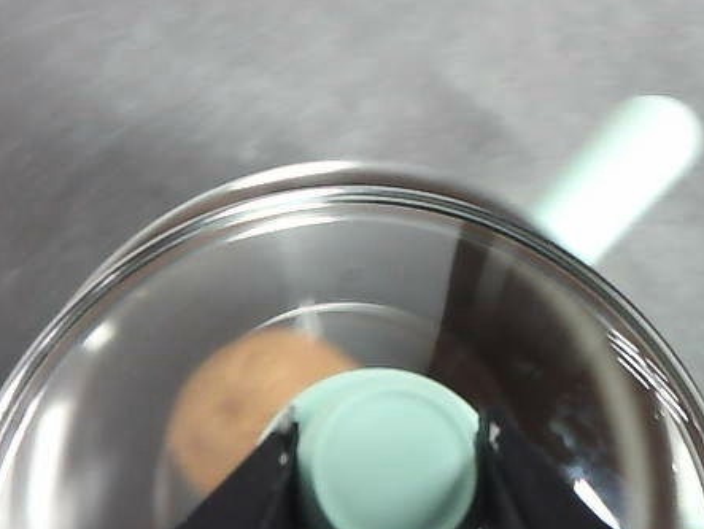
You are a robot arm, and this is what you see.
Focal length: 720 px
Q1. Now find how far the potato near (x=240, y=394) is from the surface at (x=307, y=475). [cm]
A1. 7.3

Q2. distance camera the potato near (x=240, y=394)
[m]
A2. 0.176

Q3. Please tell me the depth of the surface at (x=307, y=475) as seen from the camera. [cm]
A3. 10.6

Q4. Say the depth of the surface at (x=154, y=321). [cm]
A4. 16.9

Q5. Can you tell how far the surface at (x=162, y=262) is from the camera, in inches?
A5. 6.6

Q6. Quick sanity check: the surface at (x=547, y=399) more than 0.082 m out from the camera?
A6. Yes

